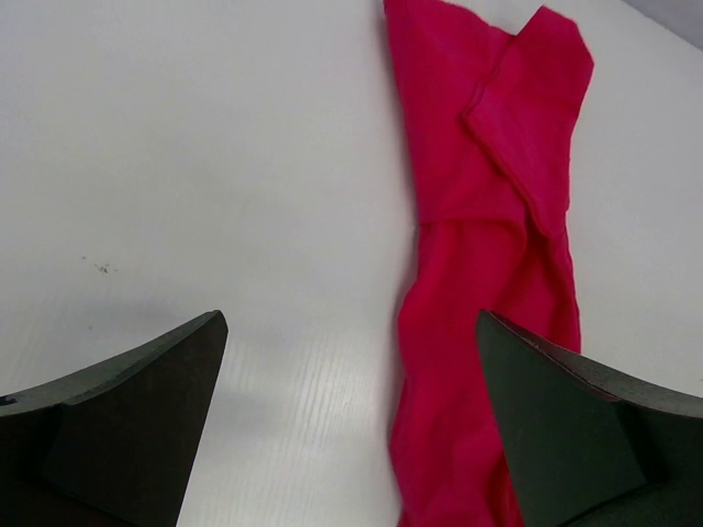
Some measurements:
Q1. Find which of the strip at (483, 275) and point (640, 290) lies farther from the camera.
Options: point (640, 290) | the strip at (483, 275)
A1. point (640, 290)

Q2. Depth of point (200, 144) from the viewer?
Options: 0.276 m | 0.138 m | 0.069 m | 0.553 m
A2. 0.276 m

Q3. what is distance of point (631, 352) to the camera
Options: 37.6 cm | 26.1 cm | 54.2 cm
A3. 37.6 cm

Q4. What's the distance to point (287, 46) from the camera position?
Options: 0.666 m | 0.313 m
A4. 0.313 m

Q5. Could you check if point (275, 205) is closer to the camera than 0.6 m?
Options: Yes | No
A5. Yes

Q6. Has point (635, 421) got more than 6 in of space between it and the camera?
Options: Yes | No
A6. No

